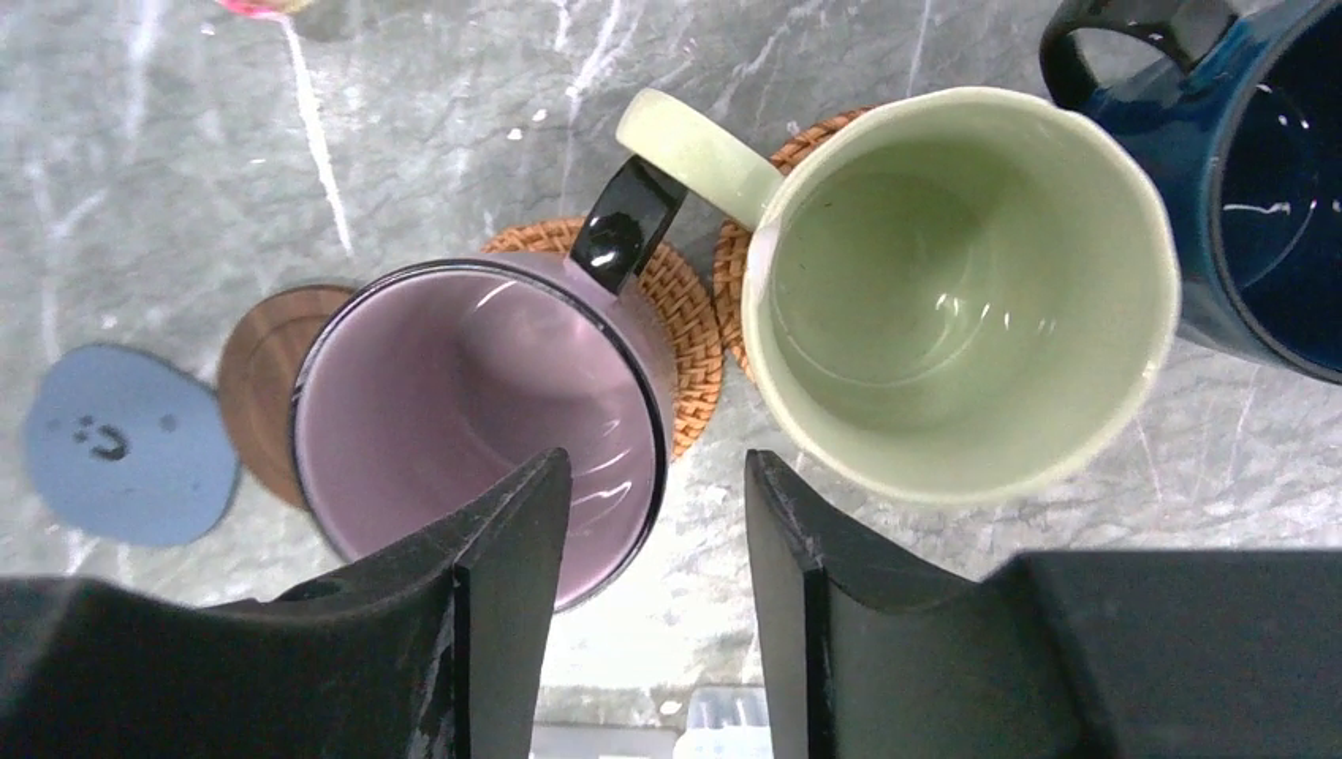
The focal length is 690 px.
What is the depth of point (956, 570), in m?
0.256
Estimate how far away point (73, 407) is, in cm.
26.5
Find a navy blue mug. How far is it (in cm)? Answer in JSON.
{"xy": [1222, 117], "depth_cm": 13.8}
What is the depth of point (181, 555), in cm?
27.8
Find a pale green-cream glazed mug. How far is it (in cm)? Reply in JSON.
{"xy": [962, 288], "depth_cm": 22.4}
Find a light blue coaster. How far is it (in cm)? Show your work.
Pixel: (132, 459)
Opposite edges: (33, 404), (232, 495)
Apparent size = √((232 - 33)² + (495 - 404)²) = 219 px
Actual size ≈ 8.5 cm
Depth = focal length × actual size / apparent size = 690 × 8.5 / 219 = 26.8 cm
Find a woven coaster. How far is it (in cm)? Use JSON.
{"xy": [668, 280], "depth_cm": 23.5}
